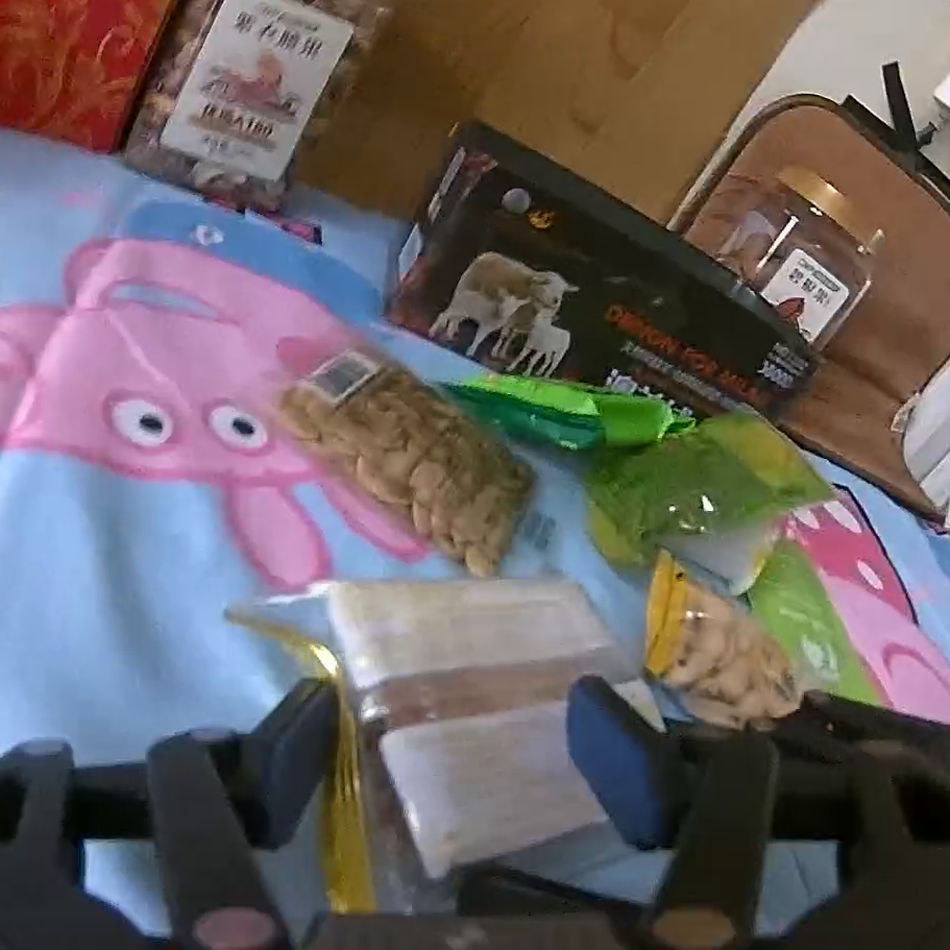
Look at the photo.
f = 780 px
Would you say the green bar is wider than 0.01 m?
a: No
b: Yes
b
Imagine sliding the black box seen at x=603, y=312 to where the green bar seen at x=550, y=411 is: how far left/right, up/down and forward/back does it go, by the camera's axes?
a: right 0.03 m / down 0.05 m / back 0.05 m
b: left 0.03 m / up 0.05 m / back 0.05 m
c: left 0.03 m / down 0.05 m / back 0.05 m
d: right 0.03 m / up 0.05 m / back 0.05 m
c
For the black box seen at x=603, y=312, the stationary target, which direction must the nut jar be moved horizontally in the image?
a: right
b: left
a
